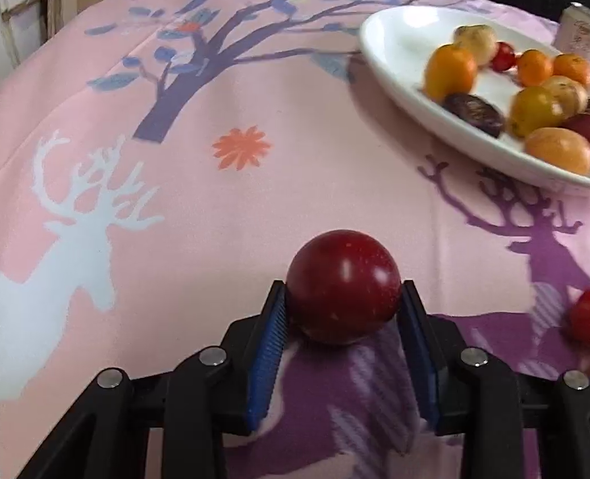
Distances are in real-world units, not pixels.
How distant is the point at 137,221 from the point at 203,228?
0.035 meters

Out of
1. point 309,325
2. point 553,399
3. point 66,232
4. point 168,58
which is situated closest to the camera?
point 553,399

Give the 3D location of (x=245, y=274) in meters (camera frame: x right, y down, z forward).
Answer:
(-0.020, 0.014, 0.144)

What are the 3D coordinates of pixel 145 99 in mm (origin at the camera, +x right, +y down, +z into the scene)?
(-107, -94, 214)

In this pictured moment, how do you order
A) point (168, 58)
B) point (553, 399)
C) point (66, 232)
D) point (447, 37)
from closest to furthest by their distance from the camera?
point (553, 399)
point (66, 232)
point (168, 58)
point (447, 37)

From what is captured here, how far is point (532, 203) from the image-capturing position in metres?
0.168

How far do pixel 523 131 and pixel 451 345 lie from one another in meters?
0.175

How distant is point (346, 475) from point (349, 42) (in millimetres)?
302

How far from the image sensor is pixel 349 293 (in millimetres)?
99

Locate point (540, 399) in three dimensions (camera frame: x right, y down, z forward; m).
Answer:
(0.056, 0.041, 0.062)

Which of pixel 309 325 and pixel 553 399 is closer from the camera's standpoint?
pixel 553 399

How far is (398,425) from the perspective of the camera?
0.358ft

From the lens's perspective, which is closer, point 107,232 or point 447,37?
point 107,232

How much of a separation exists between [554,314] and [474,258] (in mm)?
50

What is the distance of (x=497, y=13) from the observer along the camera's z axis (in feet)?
1.250

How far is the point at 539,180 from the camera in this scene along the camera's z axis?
0.486 ft

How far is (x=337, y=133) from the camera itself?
19.4 cm

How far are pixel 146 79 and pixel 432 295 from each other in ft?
0.795

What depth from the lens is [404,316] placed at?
10.4 centimetres

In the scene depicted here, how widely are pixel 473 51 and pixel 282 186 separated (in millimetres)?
208

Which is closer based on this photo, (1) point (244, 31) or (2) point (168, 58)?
(2) point (168, 58)

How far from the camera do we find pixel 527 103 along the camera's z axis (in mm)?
173

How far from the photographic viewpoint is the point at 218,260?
0.483 feet
